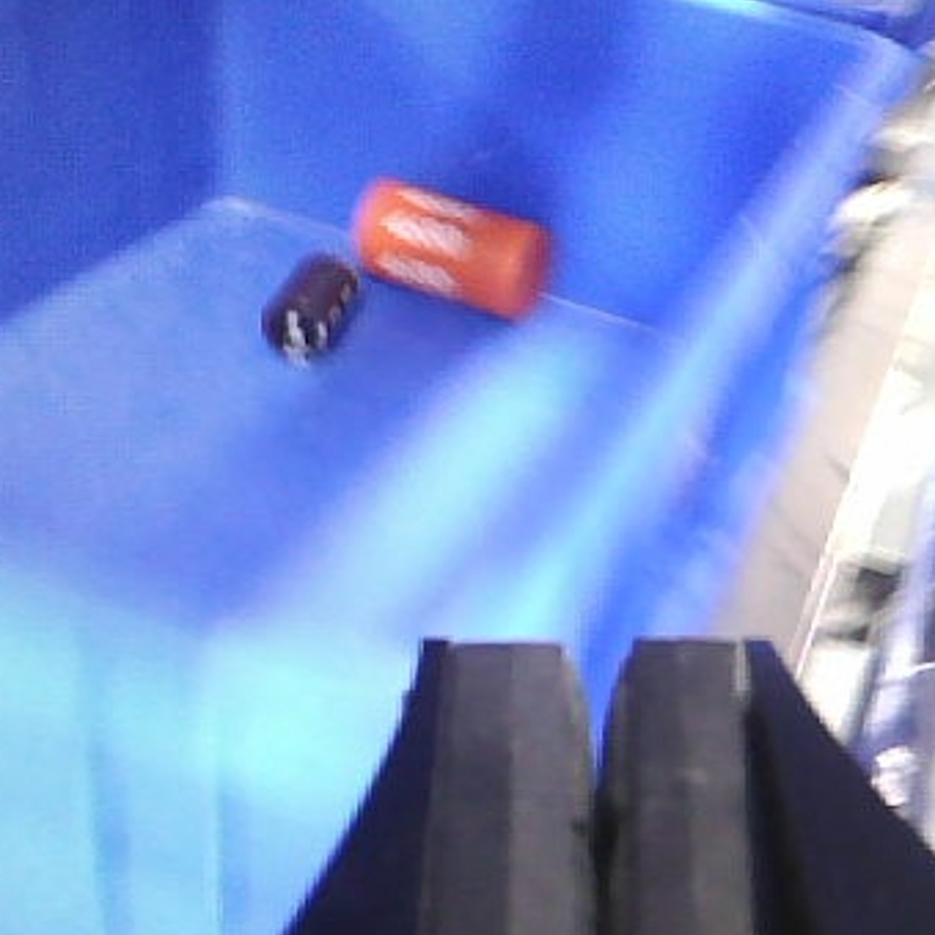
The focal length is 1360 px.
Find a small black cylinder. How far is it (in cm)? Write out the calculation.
Location: (314, 301)
Endpoints: (284, 286), (341, 328)
Apparent size = √((341 - 284)² + (328 - 286)²) = 71 px
Physical size ≈ 3.0 cm
Depth = focal length · physical size / apparent size = 1360 · 3.0 / 71 = 57.5 cm
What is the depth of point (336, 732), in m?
0.220
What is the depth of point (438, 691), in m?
0.106
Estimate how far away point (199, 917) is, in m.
0.260
